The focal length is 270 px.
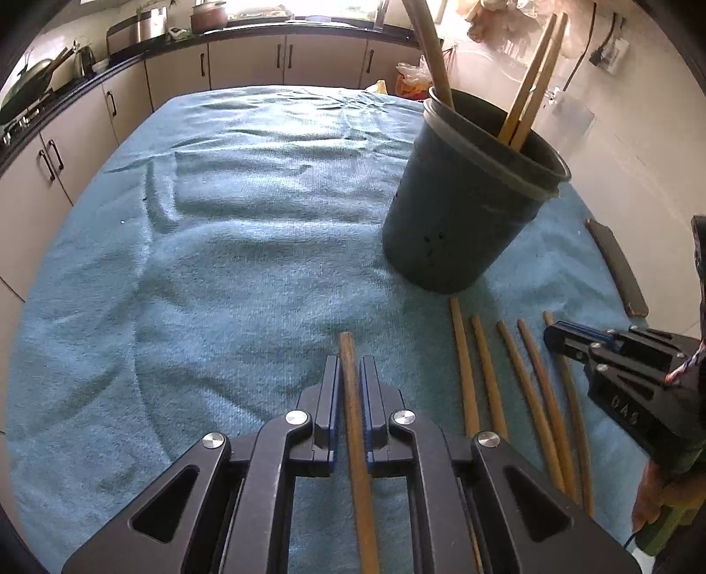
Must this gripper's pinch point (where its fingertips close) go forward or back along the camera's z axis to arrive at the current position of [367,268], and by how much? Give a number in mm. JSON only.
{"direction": "forward", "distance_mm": 34}

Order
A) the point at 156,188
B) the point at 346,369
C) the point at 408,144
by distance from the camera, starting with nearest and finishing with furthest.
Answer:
the point at 346,369, the point at 156,188, the point at 408,144

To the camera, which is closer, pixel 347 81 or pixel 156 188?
pixel 156 188

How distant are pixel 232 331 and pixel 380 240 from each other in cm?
10.8

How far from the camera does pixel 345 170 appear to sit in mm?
216

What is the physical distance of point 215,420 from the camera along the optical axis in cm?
10.5

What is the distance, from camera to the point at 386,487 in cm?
10.3

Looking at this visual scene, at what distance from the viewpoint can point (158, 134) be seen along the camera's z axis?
22.1cm

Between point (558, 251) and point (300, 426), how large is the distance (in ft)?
0.947

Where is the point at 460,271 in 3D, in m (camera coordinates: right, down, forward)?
(0.063, -0.013, 0.147)

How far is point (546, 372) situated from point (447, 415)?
85 millimetres

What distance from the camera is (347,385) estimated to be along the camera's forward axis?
124mm

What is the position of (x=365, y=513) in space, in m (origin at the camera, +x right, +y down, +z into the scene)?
(0.006, 0.100, 0.094)

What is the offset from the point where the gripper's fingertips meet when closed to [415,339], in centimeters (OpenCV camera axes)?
(3.6, -1.0, 1.5)

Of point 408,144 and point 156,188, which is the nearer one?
point 156,188

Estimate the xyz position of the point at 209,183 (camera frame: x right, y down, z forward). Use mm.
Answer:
(-113, -88, 183)

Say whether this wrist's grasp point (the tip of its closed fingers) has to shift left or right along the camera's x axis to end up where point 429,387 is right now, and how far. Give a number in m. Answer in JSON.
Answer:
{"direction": "right", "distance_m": 0.041}

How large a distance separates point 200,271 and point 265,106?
26.4 centimetres

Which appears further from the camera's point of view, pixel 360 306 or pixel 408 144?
pixel 408 144

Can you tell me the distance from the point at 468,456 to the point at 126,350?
0.539 ft

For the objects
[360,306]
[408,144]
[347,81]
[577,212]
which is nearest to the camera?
[360,306]

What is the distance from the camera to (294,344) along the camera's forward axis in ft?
0.434

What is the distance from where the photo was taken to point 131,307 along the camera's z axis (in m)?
0.122

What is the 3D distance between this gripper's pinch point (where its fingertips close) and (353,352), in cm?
0.7

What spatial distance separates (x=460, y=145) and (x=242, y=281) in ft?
0.424

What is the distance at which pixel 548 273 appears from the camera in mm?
199

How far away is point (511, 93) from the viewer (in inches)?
21.48
